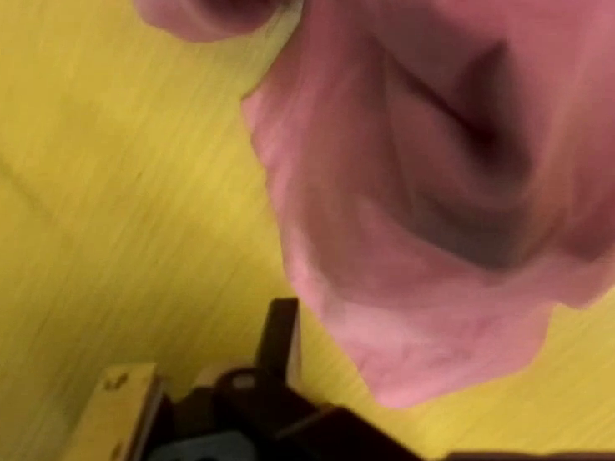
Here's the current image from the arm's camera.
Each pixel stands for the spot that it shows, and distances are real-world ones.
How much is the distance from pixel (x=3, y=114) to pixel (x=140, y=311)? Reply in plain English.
About 4.0 inches.

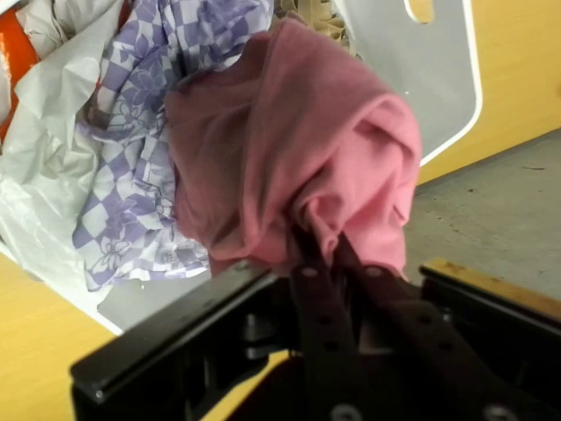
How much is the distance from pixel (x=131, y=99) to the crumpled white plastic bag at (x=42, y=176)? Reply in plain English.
About 2.7 inches.

